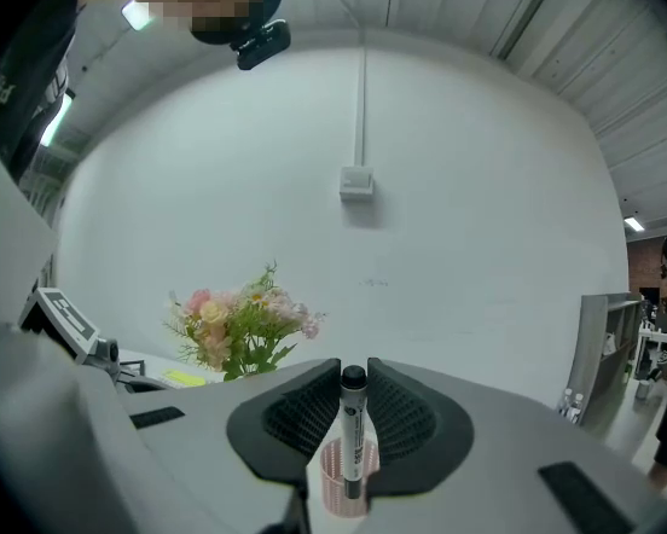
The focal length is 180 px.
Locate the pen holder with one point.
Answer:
(340, 488)

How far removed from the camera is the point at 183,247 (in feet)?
1.794

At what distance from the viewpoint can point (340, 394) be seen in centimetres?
9.9

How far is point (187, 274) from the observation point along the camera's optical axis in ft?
1.763

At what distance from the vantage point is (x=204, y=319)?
20.8 cm

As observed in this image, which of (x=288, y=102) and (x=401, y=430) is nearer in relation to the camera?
(x=401, y=430)

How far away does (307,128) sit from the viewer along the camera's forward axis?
0.529 meters

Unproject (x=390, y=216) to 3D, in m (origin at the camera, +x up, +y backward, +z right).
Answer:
(0.140, -0.479, 0.157)

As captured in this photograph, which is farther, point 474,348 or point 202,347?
point 474,348

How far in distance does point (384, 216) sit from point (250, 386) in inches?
19.20

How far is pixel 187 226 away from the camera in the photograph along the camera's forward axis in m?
0.550

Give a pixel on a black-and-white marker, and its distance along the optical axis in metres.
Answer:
(352,428), 0.101 metres

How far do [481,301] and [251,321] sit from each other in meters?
0.587

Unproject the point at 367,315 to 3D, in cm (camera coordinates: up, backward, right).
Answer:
(-13.0, -46.5, 8.9)

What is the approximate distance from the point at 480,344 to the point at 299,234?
2.066 ft

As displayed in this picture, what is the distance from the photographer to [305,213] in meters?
0.502

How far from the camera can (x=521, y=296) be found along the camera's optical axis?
42.0 cm

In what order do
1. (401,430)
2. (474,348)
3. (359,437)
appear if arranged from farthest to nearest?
(474,348) → (359,437) → (401,430)

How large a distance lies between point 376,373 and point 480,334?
55.3 cm
